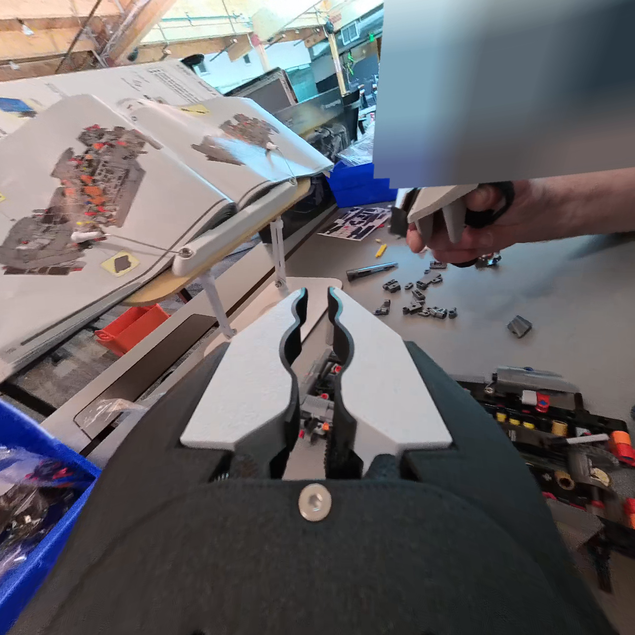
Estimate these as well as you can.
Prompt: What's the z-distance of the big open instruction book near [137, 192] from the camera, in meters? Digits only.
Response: 0.267

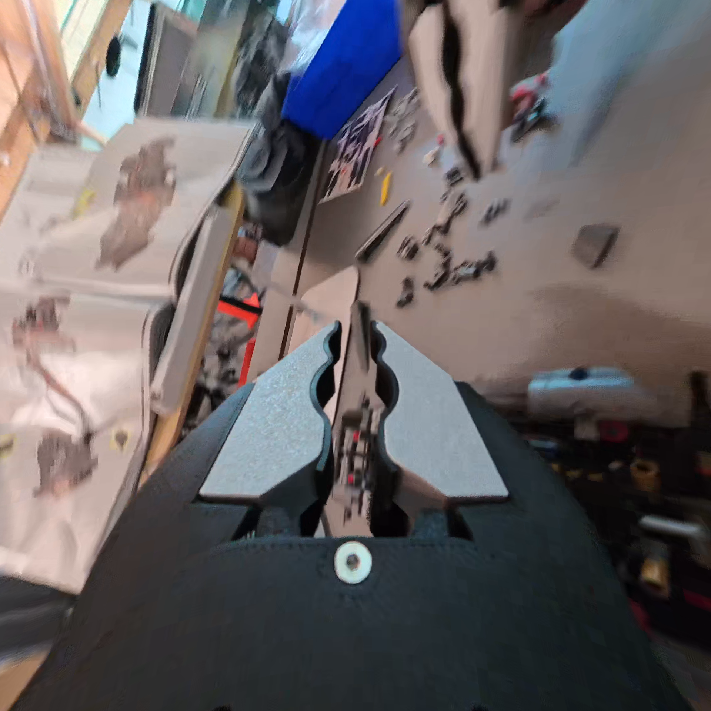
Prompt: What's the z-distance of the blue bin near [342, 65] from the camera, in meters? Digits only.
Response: 0.472

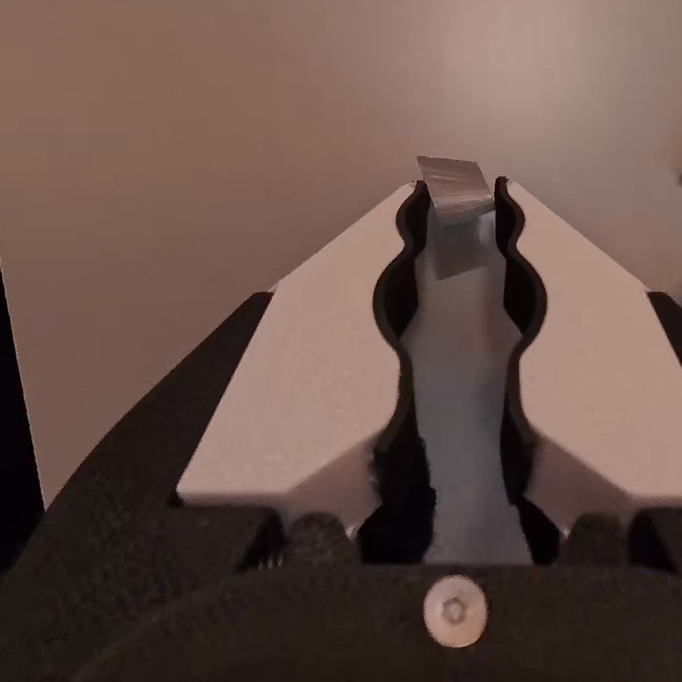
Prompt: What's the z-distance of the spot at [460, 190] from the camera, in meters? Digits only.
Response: 0.141

